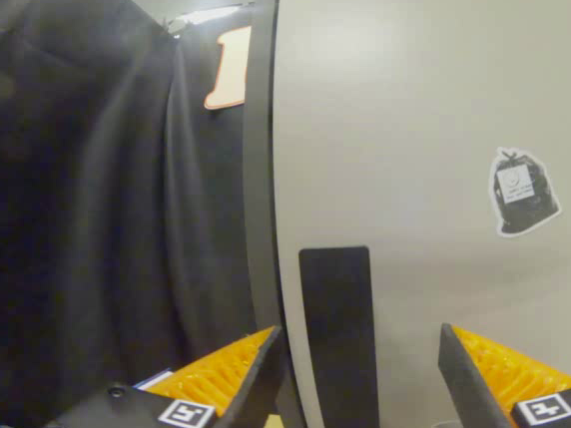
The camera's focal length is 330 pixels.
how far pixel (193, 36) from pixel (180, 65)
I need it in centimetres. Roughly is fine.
Estimated: 16 centimetres.

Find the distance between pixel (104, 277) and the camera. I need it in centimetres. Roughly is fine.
It's 64 centimetres away.

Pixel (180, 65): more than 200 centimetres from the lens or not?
No.

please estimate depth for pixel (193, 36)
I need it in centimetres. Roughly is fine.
The depth is 94 centimetres.

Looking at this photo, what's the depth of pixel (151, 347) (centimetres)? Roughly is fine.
Roughly 70 centimetres from the viewpoint.

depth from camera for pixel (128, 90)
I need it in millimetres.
726 millimetres from the camera.

